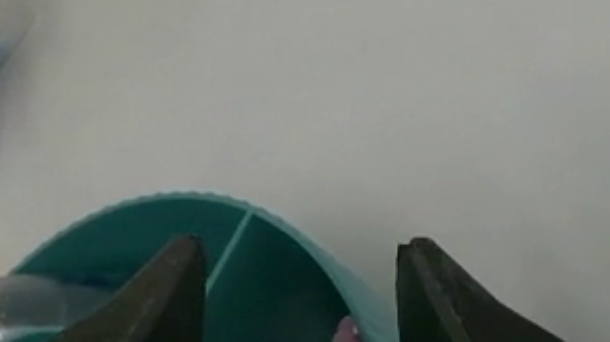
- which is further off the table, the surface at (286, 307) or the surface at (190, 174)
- It's the surface at (286, 307).
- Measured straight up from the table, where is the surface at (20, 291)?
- Its height is 0.100 m.
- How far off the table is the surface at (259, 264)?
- It's 0.085 m up.
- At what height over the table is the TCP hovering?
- The drop is 0.125 m.
